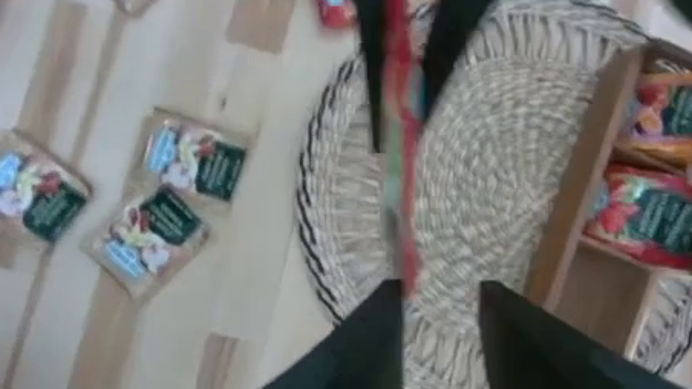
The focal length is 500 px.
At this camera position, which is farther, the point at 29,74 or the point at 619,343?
the point at 29,74

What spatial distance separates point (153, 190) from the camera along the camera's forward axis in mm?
389

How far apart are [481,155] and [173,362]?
289mm

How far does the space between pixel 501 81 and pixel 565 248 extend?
151 millimetres

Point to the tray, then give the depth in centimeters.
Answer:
[582, 189], 35.8 centimeters

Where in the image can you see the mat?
(492, 179)

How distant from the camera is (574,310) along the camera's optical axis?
1.263 feet

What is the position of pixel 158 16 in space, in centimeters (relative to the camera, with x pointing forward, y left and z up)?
(40.8, 14.6, 14.0)

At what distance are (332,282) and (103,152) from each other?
0.659 feet

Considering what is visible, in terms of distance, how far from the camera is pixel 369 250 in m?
0.389

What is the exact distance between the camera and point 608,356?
6.6 centimetres

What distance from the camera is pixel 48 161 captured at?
0.389m

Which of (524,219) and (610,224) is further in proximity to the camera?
(524,219)

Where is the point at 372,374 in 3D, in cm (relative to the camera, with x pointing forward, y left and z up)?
(6.4, -0.4, -2.3)

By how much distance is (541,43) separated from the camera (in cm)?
41.5

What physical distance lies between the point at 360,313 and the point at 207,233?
32.3cm

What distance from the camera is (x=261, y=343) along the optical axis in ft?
1.260

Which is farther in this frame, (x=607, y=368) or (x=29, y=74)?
(x=29, y=74)

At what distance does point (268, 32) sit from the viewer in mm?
410
